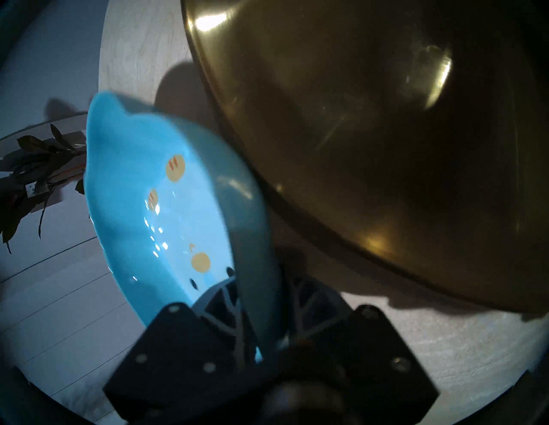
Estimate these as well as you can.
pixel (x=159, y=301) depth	17.6 centimeters
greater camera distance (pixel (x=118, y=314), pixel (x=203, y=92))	pixel (x=118, y=314)
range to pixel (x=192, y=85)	11.1 centimeters
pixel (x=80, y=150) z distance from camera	103.6 centimeters
